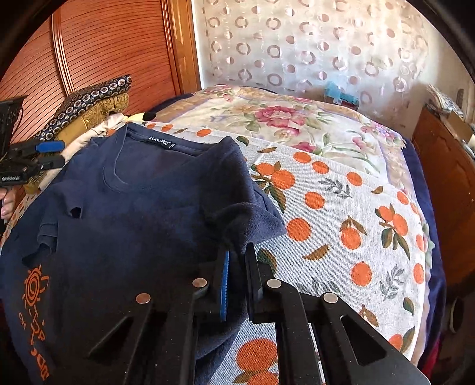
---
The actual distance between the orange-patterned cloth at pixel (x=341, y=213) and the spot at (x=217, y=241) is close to 11.1 centimeters.
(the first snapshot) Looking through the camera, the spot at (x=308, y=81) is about 140.0 centimeters away.
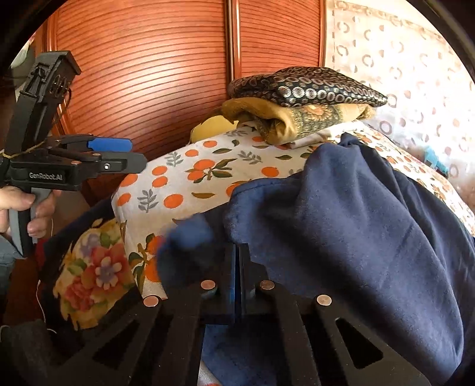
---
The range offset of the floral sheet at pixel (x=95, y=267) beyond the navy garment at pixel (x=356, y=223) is 27.0 centimeters.
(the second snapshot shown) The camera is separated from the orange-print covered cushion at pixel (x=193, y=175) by 23.5 centimeters.
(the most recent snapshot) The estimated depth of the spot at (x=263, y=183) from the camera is 15.7 centimeters.
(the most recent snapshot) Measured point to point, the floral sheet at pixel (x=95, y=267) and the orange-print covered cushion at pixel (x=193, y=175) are 45.5 centimeters apart.
